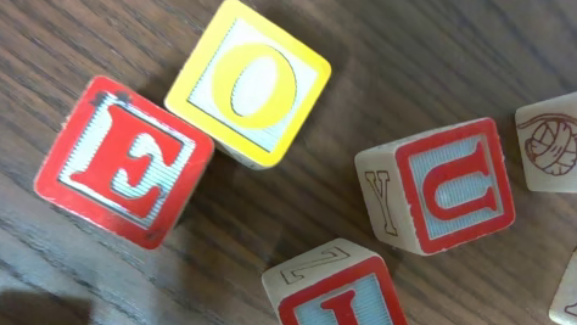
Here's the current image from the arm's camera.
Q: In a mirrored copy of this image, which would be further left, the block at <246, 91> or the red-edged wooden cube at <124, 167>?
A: the block
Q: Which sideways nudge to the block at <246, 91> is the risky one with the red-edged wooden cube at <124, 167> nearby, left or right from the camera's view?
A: left
